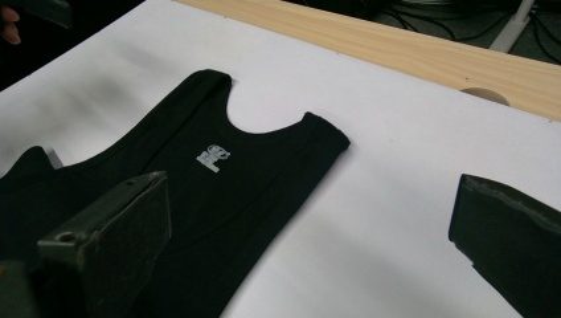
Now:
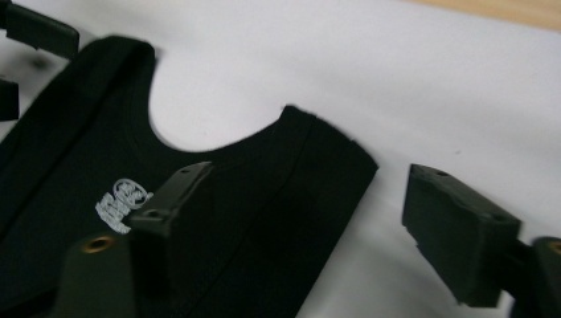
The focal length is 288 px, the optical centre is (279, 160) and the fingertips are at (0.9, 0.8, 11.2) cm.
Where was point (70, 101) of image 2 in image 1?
[181, 104]
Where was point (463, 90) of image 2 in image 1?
[400, 112]
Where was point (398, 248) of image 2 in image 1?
[355, 181]
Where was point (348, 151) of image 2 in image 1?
[336, 134]
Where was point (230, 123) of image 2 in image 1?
[274, 121]
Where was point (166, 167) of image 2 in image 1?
[237, 140]
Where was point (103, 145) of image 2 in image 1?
[200, 127]
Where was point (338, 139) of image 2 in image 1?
[331, 128]
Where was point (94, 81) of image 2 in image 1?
[195, 94]
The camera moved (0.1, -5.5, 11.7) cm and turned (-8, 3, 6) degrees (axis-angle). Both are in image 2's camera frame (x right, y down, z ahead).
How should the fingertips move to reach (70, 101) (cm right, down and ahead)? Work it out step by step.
Match in image 1: (181, 104)
Lens distortion: small
Without the rotation = (181, 104) rotated by (8, -3, -6) degrees = (152, 71)
Shift in x = 152 − 70 = 82 px
Pixels from centre = 152 − 279 = -127 px
Depth = (focal length × move right − pixels from centre × move ahead) / shift = (288 × 0.1 − (-127) × 11.7) / 82 = (28.8 − (-1485.9)) / 82 = 1514.7 / 82 = 18.5 cm
Right of the camera ≈ -13.6 cm
Down from the camera ≈ -3.8 cm
Offset = (right, down, depth) − fingertips = (-13.6, -3.8, 18.5) − (0.9, 0.8, 11.2) = (-14.5, -4.6, 7.3) cm
Between the fingers? no
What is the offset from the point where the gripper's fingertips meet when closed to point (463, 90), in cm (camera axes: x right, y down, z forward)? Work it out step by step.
Match in image 1: (400, 112)
Lens distortion: small
Without the rotation = (400, 112) rotated by (8, -3, -6) degrees = (379, 59)
Shift in x = 379 − 463 = -84 px
Pixels from centre = 379 − 279 = 100 px
Depth = (focal length × move right − pixels from centre × move ahead) / shift = (288 × 0.1 − 100 × 11.7) / (-84) = (28.8 − 1170) / (-84) = -1141.2 / (-84) = 13.6 cm
Right of the camera = (x − centre x) × depth / focal length = (463 − 279) × 13.6 / 288 = 8.7 cm
Down from the camera = (y − centre y) × depth / focal length = (90 − 160) × 13.6 / 288 = -3.3 cm
Offset = (right, down, depth) − fingertips = (8.7, -3.3, 13.6) − (0.9, 0.8, 11.2) = (7.8, -4.1, 2.4) cm
Between the fingers? no
